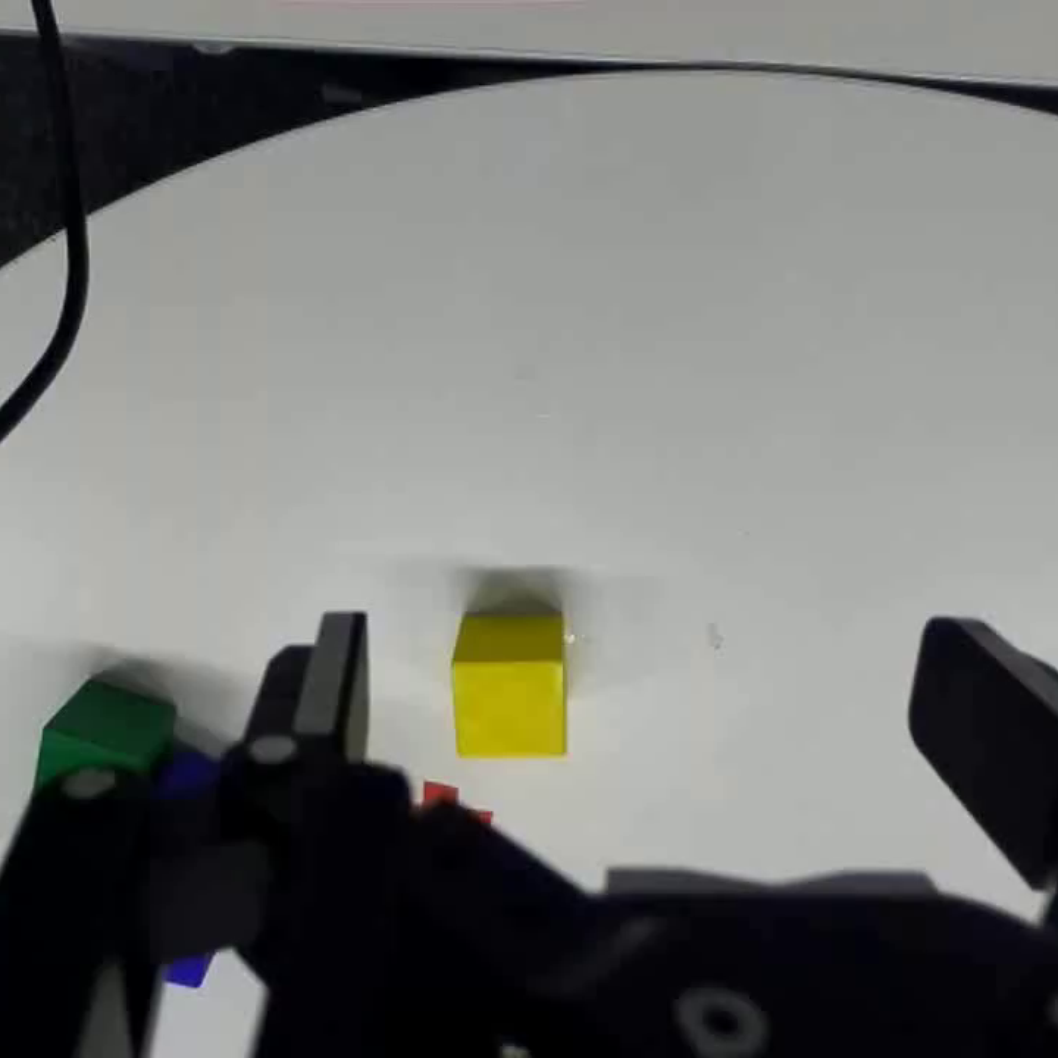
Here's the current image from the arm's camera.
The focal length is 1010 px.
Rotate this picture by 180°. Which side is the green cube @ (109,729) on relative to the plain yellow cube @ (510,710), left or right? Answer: right
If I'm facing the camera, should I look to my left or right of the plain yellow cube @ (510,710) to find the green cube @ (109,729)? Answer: right
